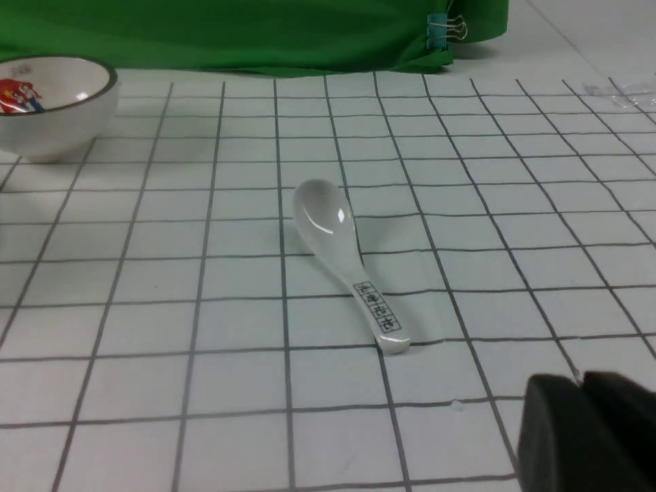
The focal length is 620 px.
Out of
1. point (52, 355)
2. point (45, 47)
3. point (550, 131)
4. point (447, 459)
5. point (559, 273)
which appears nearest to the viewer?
point (447, 459)

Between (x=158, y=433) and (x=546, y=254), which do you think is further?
(x=546, y=254)

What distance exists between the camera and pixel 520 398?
303 mm

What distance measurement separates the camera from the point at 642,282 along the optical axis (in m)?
0.380

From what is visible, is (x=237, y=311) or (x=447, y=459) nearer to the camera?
(x=447, y=459)

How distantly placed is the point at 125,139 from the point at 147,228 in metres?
0.131

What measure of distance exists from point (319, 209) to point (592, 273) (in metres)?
0.176

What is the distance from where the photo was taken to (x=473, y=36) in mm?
660

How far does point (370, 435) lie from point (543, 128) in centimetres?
37.2

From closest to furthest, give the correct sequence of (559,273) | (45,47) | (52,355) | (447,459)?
(447,459), (52,355), (559,273), (45,47)

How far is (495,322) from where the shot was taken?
0.347 metres

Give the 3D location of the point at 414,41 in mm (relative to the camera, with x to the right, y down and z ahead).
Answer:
(88, -207, 630)

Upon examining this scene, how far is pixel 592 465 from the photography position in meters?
0.076

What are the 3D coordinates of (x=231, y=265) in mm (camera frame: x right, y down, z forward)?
(-59, 12, 381)

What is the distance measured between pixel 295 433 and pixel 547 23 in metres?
0.698

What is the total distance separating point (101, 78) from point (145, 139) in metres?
0.055

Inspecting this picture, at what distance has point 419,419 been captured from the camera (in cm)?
29.2

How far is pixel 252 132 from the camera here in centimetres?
52.6

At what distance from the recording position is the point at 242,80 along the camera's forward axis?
2.000 feet

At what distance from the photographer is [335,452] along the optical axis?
0.908 ft

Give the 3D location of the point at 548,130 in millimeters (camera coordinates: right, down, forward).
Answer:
(195, -102, 546)

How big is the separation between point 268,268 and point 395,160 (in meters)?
0.168

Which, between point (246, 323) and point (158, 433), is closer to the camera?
point (158, 433)
